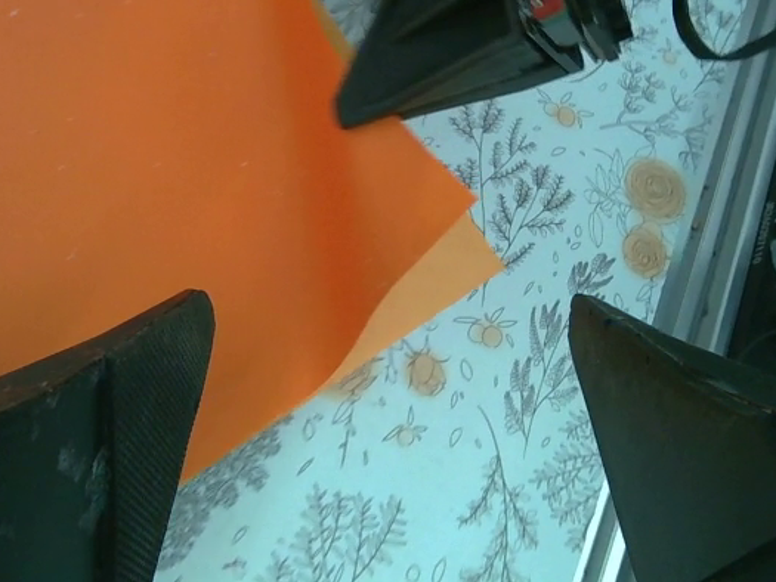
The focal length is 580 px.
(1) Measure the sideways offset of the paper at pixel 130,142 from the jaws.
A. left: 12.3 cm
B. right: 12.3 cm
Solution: A. left: 12.3 cm
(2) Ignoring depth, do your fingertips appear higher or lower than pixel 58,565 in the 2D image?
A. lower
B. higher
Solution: B. higher
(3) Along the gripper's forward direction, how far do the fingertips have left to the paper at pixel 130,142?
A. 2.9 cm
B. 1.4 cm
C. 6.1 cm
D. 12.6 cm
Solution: D. 12.6 cm
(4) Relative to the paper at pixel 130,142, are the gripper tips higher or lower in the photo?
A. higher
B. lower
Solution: B. lower
